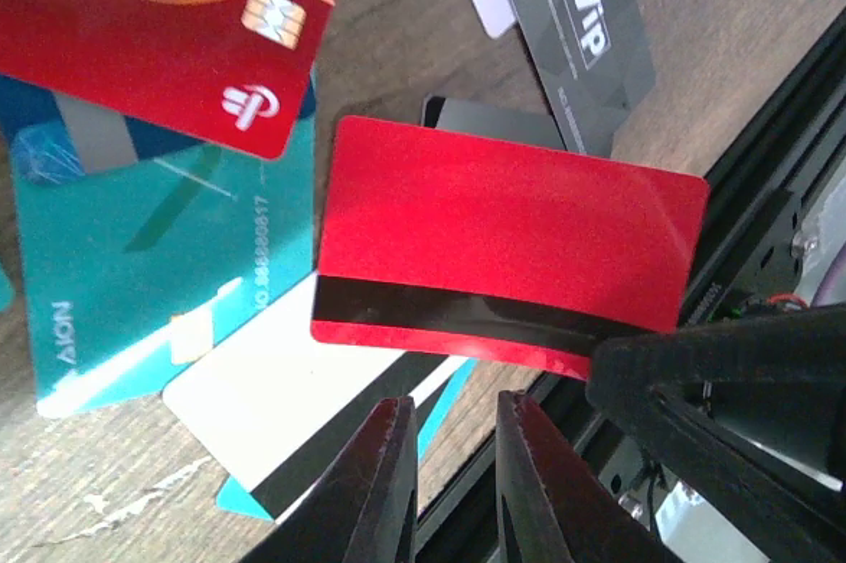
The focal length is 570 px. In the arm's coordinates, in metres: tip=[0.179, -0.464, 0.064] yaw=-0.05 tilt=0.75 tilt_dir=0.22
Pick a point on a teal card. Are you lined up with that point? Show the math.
Teal card: at (154, 255)
Going straight down, the gripper lands at: (312, 332)
Error right in the picture ≈ -0.030 m
Error up in the picture ≈ 0.025 m
Picture right, in the arm's axes = (cos(yaw), sin(yaw)) = (cos(-0.05), sin(-0.05)) = (0.999, -0.050)
Picture up, in the arm's axes = (-sin(yaw), cos(yaw)) = (0.050, 0.999)
Move = error right * picture right + error up * picture up = -0.030 * (0.999, -0.050) + 0.025 * (0.050, 0.999) = (-0.029, 0.026) m
New position = tip + move = (0.179, -0.464) + (-0.029, 0.026) = (0.150, -0.438) m
Distance to move = sqrt((-0.029)^2 + 0.026^2) = 0.039 m
Lined up (within 0.02 m)? 0.039 >= 0.02, so no
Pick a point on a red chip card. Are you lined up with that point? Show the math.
Red chip card: at (469, 246)
Going straight down, the gripper lands at: (312, 332)
Error right in the picture ≈ 0.031 m
Error up in the picture ≈ 0.019 m
Picture right, in the arm's axes = (cos(yaw), sin(yaw)) = (cos(-0.05), sin(-0.05)) = (0.999, -0.050)
Picture up, in the arm's axes = (-sin(yaw), cos(yaw)) = (0.050, 0.999)
Move = error right * picture right + error up * picture up = 0.031 * (0.999, -0.050) + 0.019 * (0.050, 0.999) = (0.032, 0.017) m
New position = tip + move = (0.179, -0.464) + (0.032, 0.017) = (0.211, -0.447) m
Distance to move = sqrt(0.032^2 + 0.017^2) = 0.036 m
Lined up (within 0.02 m)? 0.036 >= 0.02, so no
